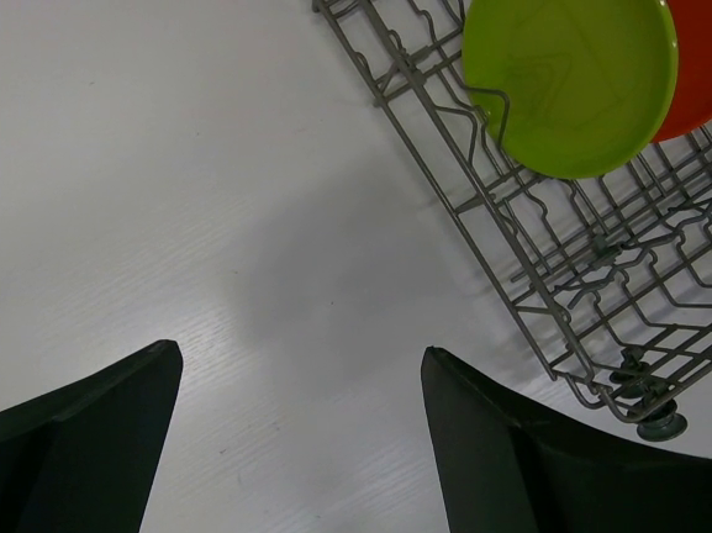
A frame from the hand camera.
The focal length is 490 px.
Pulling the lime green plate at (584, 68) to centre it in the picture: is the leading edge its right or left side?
left
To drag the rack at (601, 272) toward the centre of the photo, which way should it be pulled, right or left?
left
